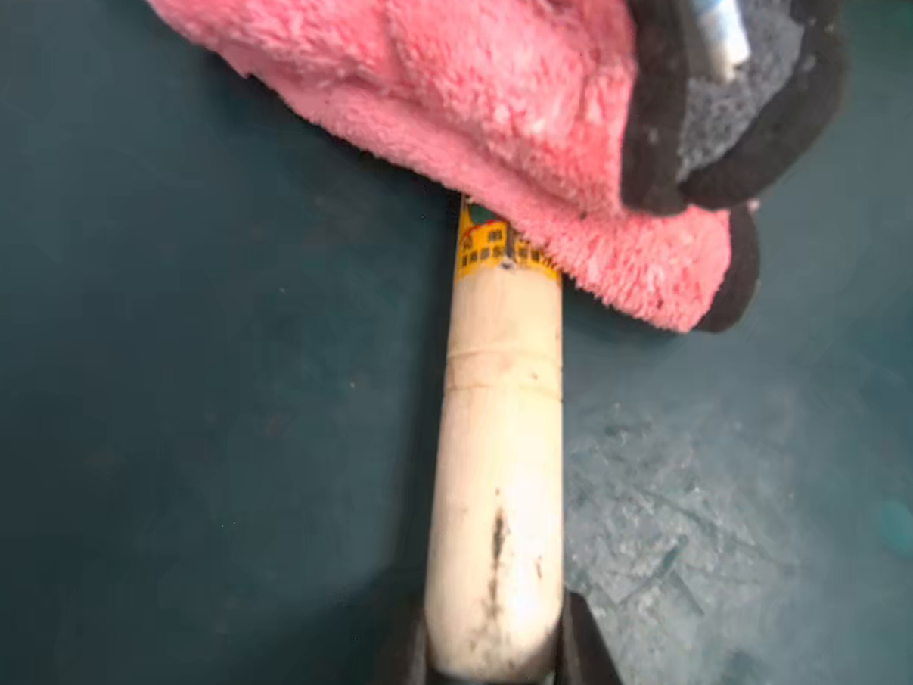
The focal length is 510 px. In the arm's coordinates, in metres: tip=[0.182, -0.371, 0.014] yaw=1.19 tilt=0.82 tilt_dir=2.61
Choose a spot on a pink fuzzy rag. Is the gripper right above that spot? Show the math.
Pink fuzzy rag: at (436, 85)
Going straight down, the gripper lands at: (487, 633)
Offset right in the image ~ -0.015 m
Offset up in the image ~ 0.081 m
Image right, in the arm's axes = (cos(yaw), sin(yaw)) = (cos(1.19), sin(1.19)) = (0.372, 0.928)
Image up, in the arm's axes = (-sin(yaw), cos(yaw)) = (-0.928, 0.372)
Move = offset right * image right + offset up * image up = -0.015 * (0.372, 0.928) + 0.081 * (-0.928, 0.372) = (-0.081, 0.016) m
Goal = tip + move = (0.182, -0.371) + (-0.081, 0.016) = (0.101, -0.355) m
Distance to move = sqrt((-0.081)**2 + 0.016**2) = 0.083 m
Lined up (within 0.02 m)? 0.083 >= 0.02, so no
